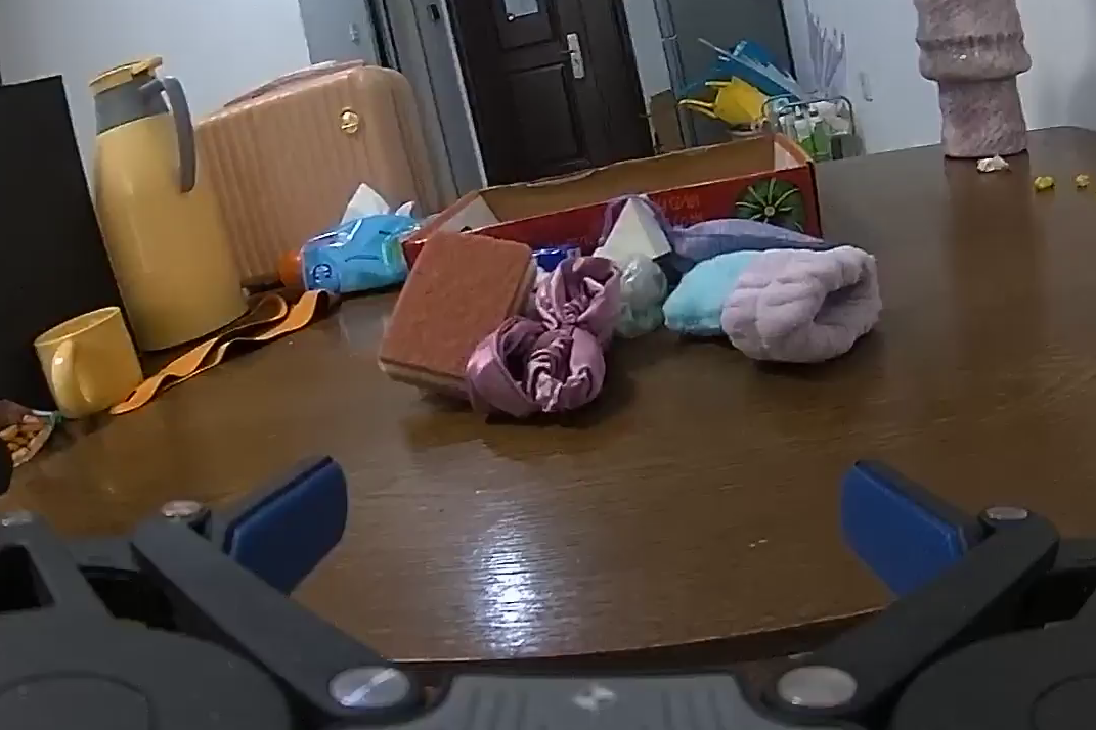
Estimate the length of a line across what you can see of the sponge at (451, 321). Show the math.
True size ≈ 10.4 cm
Edges: (423, 386), (489, 236)
Size in the image = √((489 - 423)² + (386 - 236)²) = 164 px
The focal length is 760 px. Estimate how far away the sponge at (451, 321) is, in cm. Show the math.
Depth = focal length · true size / size in the image = 760 · 10.4 / 164 = 48.2 cm
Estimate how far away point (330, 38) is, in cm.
317.2
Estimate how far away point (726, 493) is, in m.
0.308
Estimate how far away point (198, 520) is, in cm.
8.8
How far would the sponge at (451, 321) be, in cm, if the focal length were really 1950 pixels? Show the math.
Depth = focal length · true size / size in the image = 1950 · 10.4 / 164 = 123.7 cm
